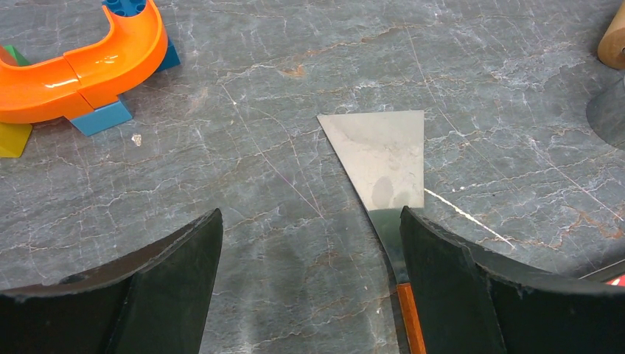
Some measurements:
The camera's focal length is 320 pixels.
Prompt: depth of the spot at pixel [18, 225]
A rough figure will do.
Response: Its depth is about 0.19 metres.

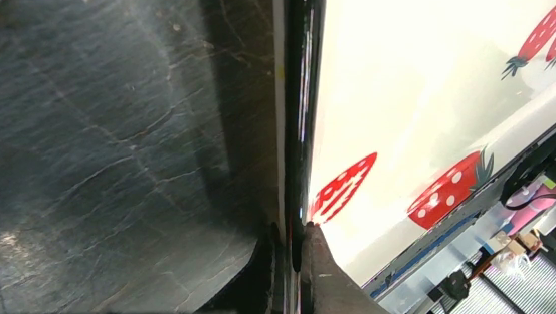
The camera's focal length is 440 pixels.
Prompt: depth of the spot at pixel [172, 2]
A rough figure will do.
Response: Its depth is about 0.07 metres.

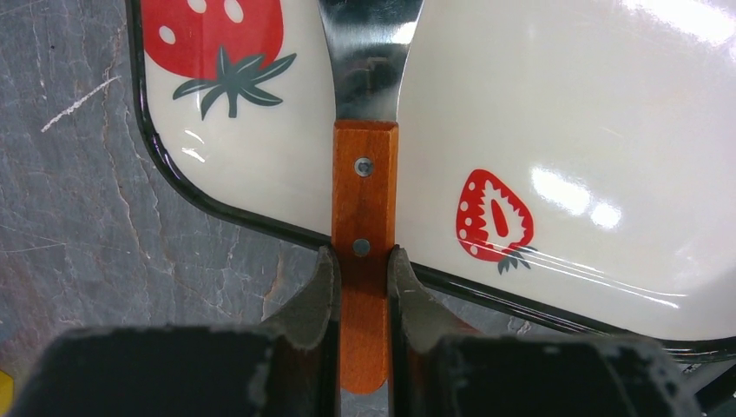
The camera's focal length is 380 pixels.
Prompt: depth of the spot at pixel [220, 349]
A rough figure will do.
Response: Its depth is about 0.04 metres.

